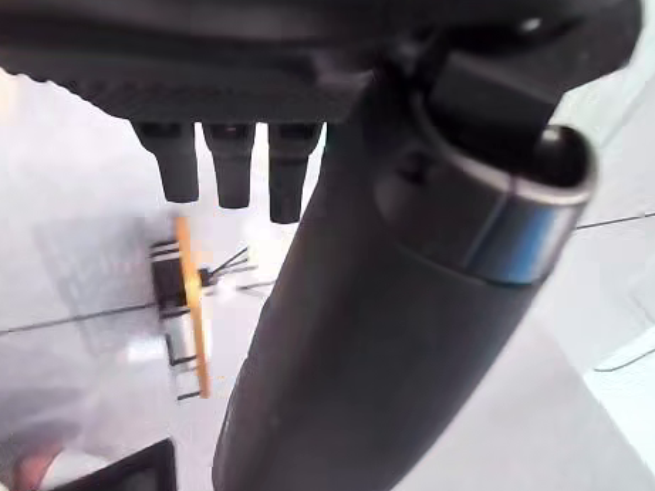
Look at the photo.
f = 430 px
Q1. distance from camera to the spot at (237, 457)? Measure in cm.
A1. 11.0

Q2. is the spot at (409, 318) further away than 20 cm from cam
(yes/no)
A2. No

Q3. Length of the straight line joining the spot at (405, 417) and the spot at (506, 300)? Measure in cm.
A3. 3.2

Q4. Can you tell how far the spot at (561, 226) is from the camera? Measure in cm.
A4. 6.1

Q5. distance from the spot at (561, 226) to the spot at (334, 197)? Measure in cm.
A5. 3.1

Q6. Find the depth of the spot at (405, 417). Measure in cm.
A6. 8.3

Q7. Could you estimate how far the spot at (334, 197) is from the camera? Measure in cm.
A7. 6.9

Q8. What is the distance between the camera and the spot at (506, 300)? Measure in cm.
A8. 6.6

